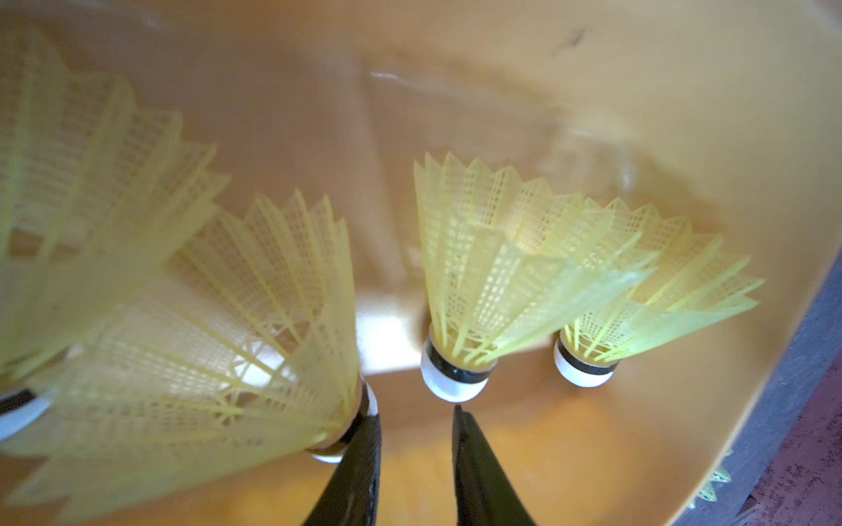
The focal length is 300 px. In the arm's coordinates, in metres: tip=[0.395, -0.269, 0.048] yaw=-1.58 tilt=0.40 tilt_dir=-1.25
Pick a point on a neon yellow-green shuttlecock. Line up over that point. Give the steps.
Neon yellow-green shuttlecock: pixel (694, 293)
Where the gripper would land: (390, 368)
Gap right in the picture ≈ 0.098 m
Gap up in the picture ≈ 0.035 m
Picture right, in the arm's axes = (cos(yaw), sin(yaw)) = (cos(-1.58), sin(-1.58)) = (-0.009, -1.000)
Picture up, in the arm's axes = (-sin(yaw), cos(yaw)) = (1.000, -0.009)
Move = gap right · picture right + gap up · picture up = 0.098 · (-0.009, -1.000) + 0.035 · (1.000, -0.009) = (0.034, -0.098) m
New position = tip + move = (0.395, -0.269) + (0.034, -0.098) = (0.429, -0.367) m
Length of the move = √(0.034² + (-0.098)²) = 0.104 m
Lined up before moving (within 0.02 m)? 0.104 ≥ 0.02, so no
